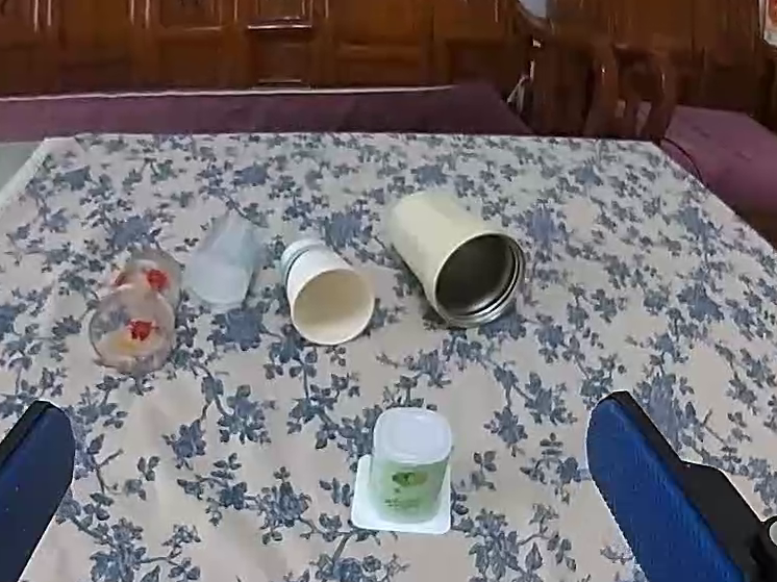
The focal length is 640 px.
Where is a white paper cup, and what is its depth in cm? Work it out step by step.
Pixel: (326, 292)
Endpoints: (287, 299), (369, 283)
Apparent span = √((369 - 287)² + (299 - 283)²) = 84 px
Real span ≈ 6.9 cm
Distance from the camera = focal length · real span / apparent span = 640 · 6.9 / 84 = 52.6 cm
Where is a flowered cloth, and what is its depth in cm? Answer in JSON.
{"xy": [647, 307], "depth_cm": 57.9}
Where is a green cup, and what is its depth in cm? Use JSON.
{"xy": [409, 455], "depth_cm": 34.7}
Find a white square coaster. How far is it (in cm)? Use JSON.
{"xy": [431, 522], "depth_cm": 37.1}
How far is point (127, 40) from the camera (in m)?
1.492
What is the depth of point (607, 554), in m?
0.341
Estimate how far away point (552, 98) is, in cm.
124.8
